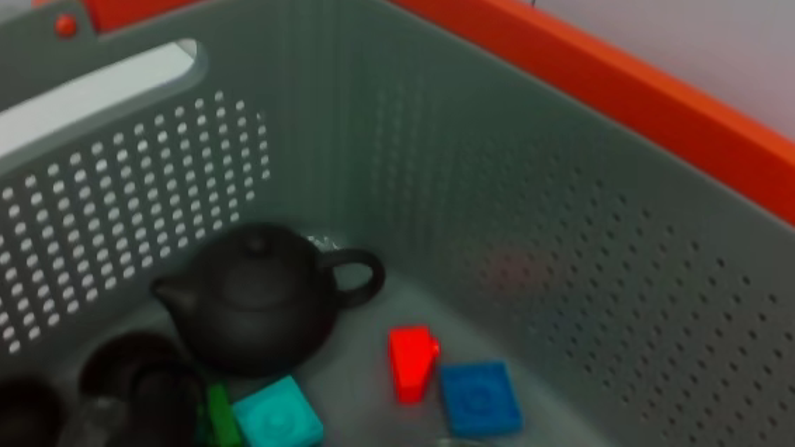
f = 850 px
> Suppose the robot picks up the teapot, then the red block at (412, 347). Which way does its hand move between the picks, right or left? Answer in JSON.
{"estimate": "right"}
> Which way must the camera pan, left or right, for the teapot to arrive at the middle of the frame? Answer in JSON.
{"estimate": "left"}
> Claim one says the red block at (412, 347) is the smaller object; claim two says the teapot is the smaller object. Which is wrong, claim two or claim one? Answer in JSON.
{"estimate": "claim two"}
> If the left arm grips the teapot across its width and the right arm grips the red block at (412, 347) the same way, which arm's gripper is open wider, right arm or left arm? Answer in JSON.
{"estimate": "left arm"}
